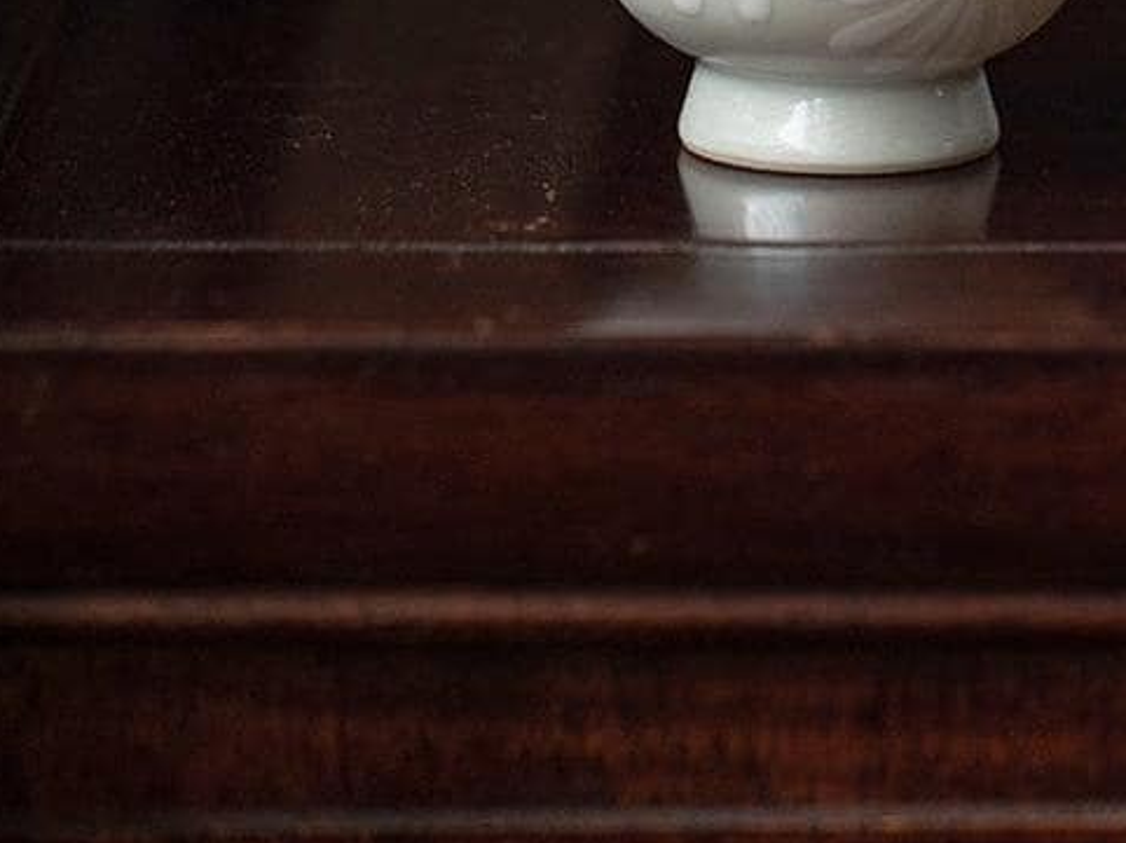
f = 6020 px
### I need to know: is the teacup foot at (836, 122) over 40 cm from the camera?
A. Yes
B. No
A

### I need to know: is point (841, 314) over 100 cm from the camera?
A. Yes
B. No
B

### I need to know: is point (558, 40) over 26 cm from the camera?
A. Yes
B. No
A

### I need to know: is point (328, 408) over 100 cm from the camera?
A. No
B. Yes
A

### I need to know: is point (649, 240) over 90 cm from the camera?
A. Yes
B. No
B

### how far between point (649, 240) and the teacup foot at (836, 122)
2.6 cm

